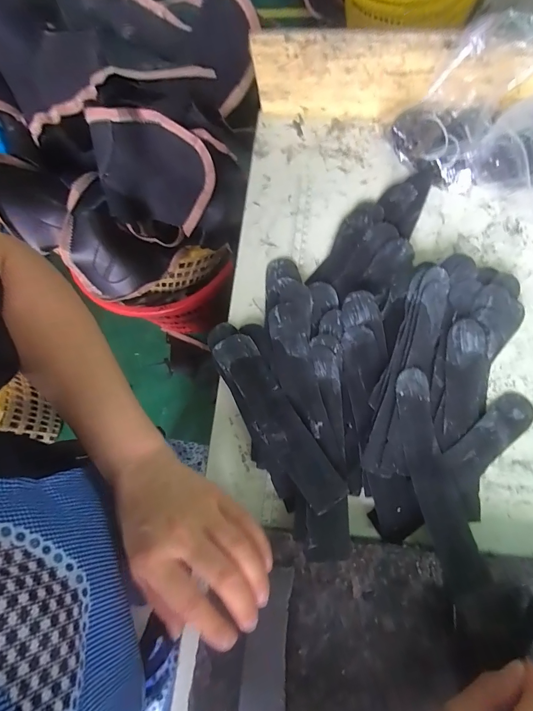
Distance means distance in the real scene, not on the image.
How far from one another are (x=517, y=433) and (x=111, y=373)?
0.372m

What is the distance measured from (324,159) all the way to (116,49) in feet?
1.706

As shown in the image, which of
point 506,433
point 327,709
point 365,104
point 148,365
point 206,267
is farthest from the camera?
point 148,365

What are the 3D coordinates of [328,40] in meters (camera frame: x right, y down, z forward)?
(0.068, -0.319, 0.365)

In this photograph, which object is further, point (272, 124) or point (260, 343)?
point (272, 124)

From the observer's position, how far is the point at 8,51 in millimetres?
701

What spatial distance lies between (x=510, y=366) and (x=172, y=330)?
1061 mm

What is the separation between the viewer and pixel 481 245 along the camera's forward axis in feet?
1.159

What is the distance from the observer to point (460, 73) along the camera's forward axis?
1.178 ft

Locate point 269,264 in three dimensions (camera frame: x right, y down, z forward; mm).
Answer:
(8, -98, 391)

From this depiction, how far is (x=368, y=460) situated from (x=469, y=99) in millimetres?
408

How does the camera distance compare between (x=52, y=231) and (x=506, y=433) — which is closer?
(x=506, y=433)

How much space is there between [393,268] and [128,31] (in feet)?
2.289

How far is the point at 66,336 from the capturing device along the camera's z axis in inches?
12.69

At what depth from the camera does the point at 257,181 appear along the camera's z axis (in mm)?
421

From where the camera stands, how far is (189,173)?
28.33 inches

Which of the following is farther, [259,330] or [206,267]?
[206,267]

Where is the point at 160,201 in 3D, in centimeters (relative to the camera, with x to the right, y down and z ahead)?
(-19.8, -29.9, 74.0)

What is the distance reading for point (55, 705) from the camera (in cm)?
18.4

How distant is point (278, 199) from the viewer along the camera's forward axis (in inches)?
16.23

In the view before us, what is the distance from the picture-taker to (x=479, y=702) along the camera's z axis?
0.200 meters

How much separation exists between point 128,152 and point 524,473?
776mm

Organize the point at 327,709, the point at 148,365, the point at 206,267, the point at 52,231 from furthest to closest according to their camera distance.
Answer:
the point at 148,365, the point at 206,267, the point at 52,231, the point at 327,709
